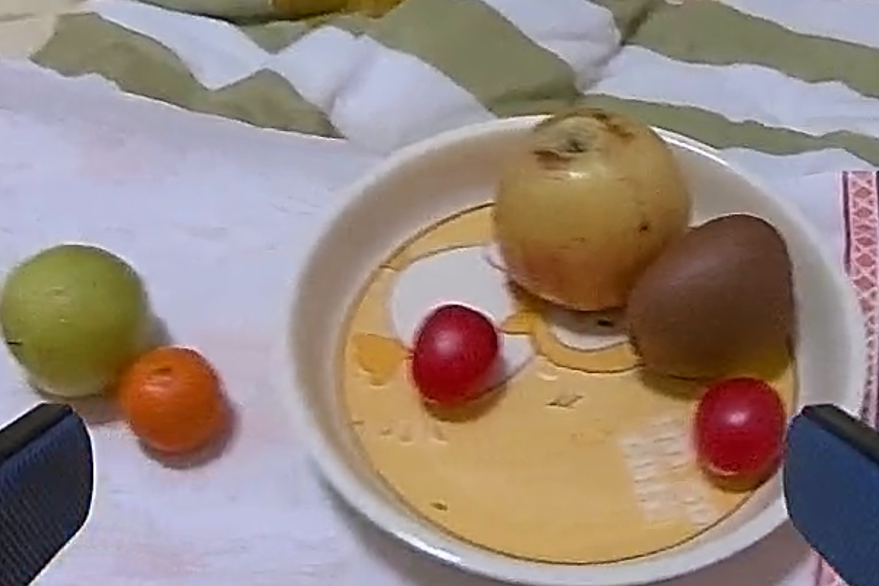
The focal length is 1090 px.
Please say whether the yellow apple is too wide for gripper fingers that open to 9 centimeters.
A. No
B. Yes

A

Toward which side of the frame must the cream plate near column 357, row 210 be moved to get to the white-pink towel near column 197, row 575? Select left or right.
A. left
B. right

A

If the robot picked up the cream plate near column 357, row 210, which way would it have to carry it in the image to reach the brown kiwi, down or up?
A. down
B. up

A

Which horizontal direction in the frame leads the brown kiwi to the cream plate near column 357, row 210?
A. left
B. right

A

Imagine someone sliding the white-pink towel near column 197, row 575 over to the yellow apple. Right or left, in the image?
A. left
B. right

B

With respect to the white-pink towel near column 197, row 575, does the yellow apple appear down or up in the frame?
A. up
B. down

A

